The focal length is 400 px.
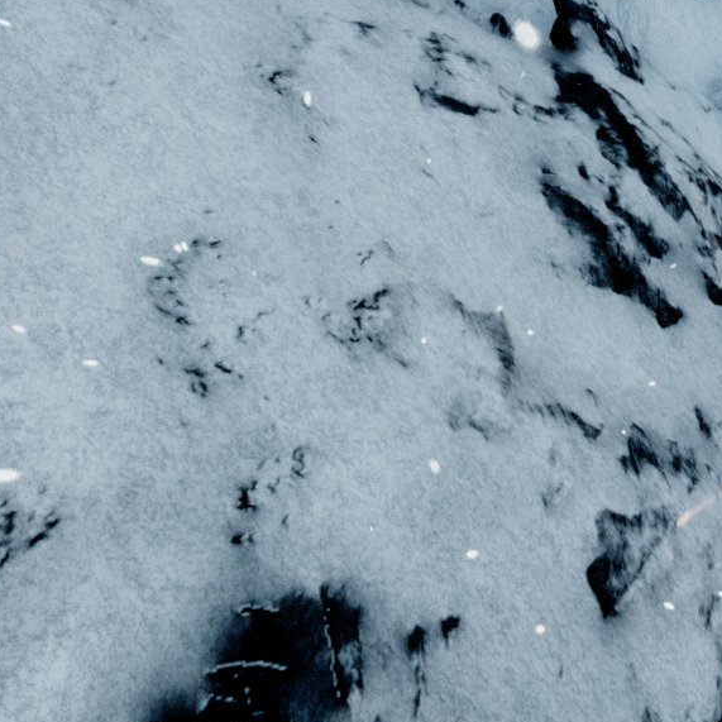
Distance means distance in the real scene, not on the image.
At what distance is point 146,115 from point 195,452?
3.05 metres

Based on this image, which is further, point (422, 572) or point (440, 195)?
point (440, 195)

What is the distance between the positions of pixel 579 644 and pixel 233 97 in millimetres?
5797

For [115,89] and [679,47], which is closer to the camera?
[115,89]

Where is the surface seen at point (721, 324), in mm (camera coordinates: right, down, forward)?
(5450, -561, 5957)

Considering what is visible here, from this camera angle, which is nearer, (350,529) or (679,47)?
(350,529)

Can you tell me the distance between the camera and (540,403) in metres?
4.02

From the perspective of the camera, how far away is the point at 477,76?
571cm

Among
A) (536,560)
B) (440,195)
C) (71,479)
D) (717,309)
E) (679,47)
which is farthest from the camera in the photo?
(679,47)

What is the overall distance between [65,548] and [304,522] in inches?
54.9

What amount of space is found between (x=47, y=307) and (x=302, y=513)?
2.24 metres

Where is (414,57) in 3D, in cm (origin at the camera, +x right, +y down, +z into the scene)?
(74, -417, 538)

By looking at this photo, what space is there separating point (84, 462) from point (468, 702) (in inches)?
114

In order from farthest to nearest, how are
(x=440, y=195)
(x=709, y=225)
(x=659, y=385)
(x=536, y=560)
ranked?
(x=709, y=225)
(x=659, y=385)
(x=440, y=195)
(x=536, y=560)

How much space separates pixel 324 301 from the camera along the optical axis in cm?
351

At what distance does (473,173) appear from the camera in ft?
16.6

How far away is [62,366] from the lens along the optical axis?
8.85 ft

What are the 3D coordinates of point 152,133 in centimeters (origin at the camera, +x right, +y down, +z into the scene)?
(-185, -203, 358)

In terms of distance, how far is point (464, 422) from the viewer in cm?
358

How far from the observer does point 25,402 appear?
2562 mm

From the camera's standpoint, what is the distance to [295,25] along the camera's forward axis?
4804 millimetres

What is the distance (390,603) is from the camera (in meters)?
2.82

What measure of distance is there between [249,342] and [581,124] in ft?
21.1
